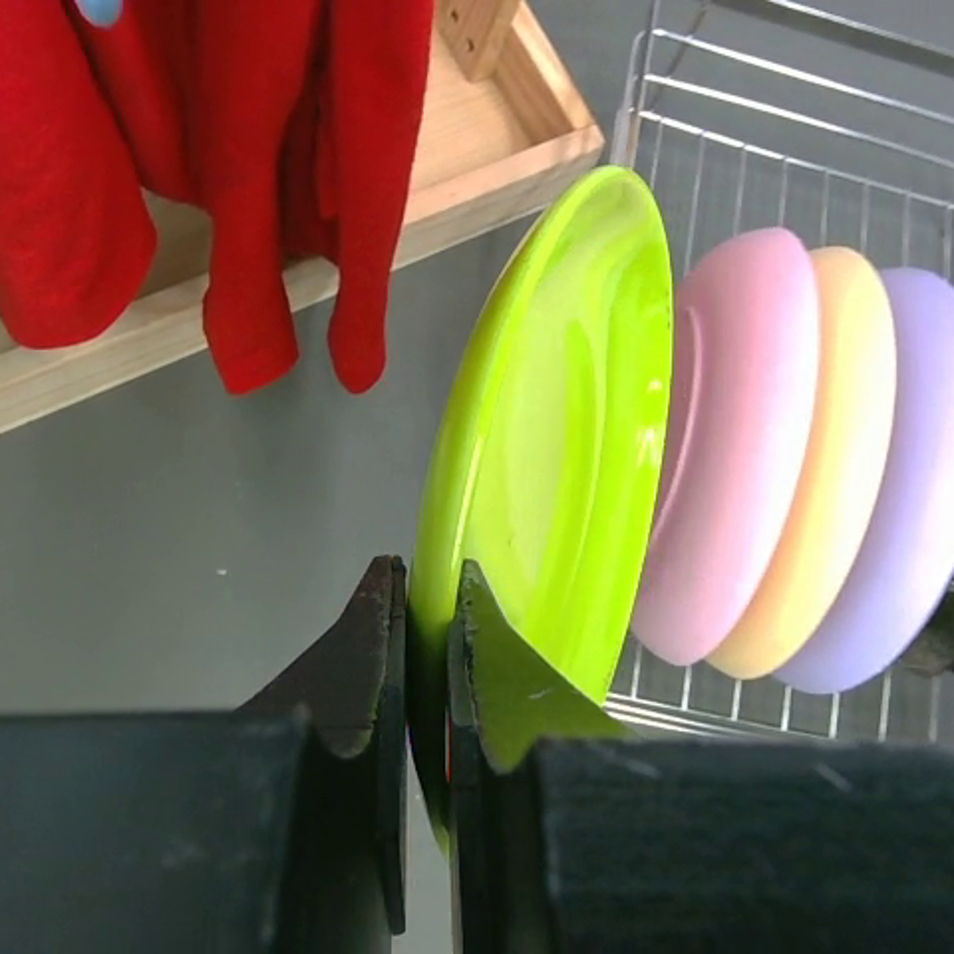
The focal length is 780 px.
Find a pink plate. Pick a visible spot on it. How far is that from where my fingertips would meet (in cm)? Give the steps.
Where the fingertips would meet: pixel (430, 578), depth ≈ 14.9 cm
Pink plate: pixel (748, 326), depth ≈ 28.2 cm
Ahead = object depth − fingertip depth = 28.2 − 14.9 = 13.3 cm
Right of the fingertips ≈ 11.7 cm
Down from the fingertips ≈ -7.4 cm
Straight-line distance = √(ahead² + right² + down²) = √(13.3² + 11.7² + (-7.4)²) = 19.2 cm
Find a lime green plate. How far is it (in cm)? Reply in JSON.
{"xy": [541, 485], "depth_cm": 19.9}
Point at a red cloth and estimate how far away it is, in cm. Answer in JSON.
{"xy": [2, 98], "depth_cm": 16.3}
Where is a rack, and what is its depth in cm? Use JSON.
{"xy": [509, 134], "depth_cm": 50.5}
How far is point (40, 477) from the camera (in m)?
0.417
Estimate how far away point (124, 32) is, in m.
0.178
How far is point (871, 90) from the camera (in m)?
0.567
